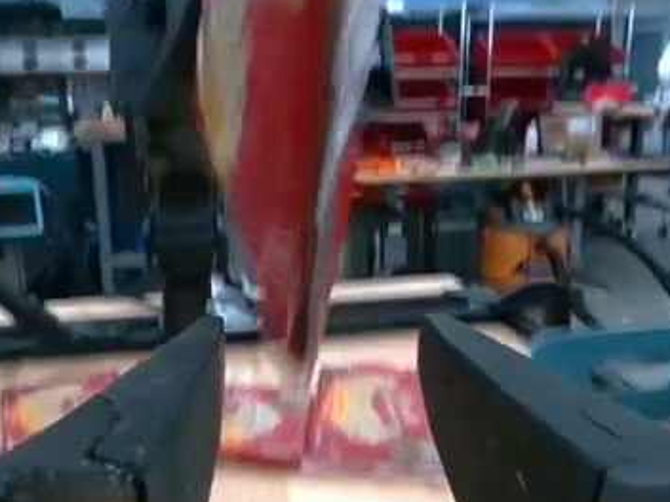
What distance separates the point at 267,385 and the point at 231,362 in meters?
0.09

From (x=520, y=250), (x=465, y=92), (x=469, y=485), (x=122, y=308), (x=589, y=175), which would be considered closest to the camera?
(x=469, y=485)

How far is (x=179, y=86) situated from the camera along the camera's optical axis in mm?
249

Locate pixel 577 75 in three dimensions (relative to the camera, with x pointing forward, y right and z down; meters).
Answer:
(3.986, 1.490, -1.098)

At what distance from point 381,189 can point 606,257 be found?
1.38m

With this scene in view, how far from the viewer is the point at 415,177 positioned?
2968 millimetres

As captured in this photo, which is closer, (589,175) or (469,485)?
(469,485)

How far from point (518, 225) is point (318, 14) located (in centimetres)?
308.1

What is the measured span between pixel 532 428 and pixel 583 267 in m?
3.65

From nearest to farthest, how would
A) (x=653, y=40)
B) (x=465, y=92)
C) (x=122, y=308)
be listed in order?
(x=122, y=308)
(x=465, y=92)
(x=653, y=40)

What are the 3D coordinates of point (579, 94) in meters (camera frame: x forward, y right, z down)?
(4.018, 1.511, -0.986)

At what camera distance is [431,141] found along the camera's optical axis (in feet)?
11.52

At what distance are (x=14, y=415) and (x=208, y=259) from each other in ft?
0.78

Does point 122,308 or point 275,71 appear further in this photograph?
point 122,308

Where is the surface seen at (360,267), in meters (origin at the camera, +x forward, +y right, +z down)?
(3.039, 0.114, 0.077)

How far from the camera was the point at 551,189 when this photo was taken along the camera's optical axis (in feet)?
10.75

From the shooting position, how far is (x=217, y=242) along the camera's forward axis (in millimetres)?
650

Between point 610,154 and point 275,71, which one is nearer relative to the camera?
point 275,71

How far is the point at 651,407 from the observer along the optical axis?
416 millimetres

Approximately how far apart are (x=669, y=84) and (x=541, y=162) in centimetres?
66.7

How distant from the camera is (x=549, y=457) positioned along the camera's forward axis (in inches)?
2.77

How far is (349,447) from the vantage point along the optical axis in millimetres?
457

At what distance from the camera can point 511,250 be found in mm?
3036
